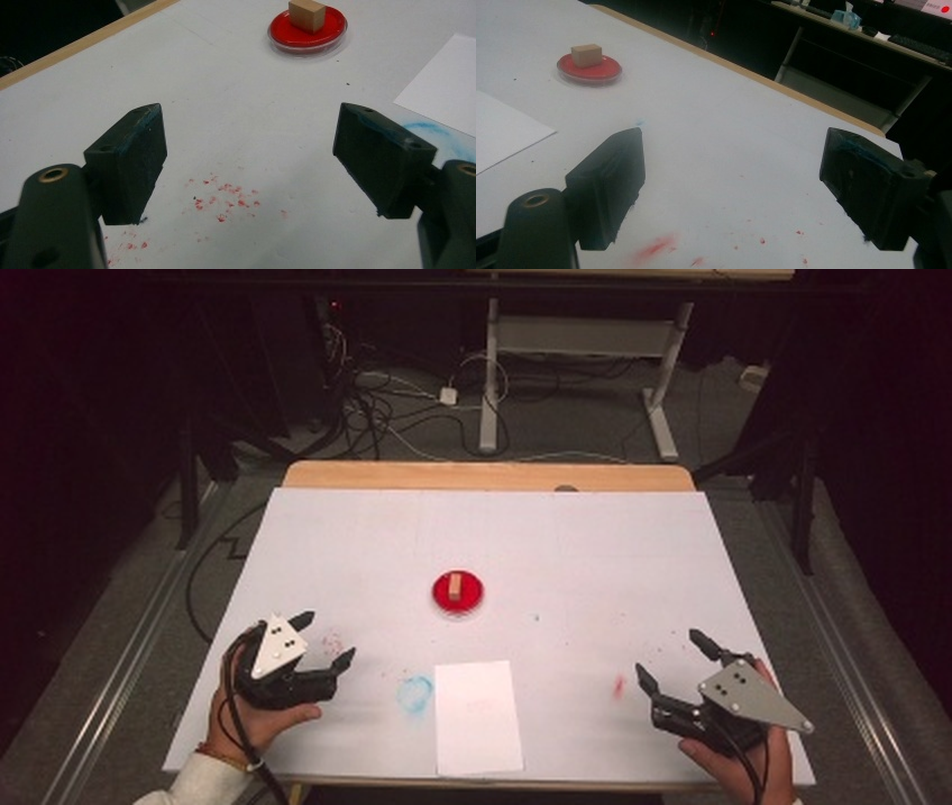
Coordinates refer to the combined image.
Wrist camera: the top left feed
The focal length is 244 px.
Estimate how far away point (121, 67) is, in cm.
29.6
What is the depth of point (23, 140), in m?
0.246
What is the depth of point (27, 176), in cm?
21.5
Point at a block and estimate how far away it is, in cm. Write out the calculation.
Position in the image: (306, 14)
Edges: (290, 16), (325, 16)
Size in the image = 325 - 290 = 35 px
True size ~ 3.6 cm
Depth = focal length * true size / size in the image = 244 * 3.6 / 35 = 25.1 cm
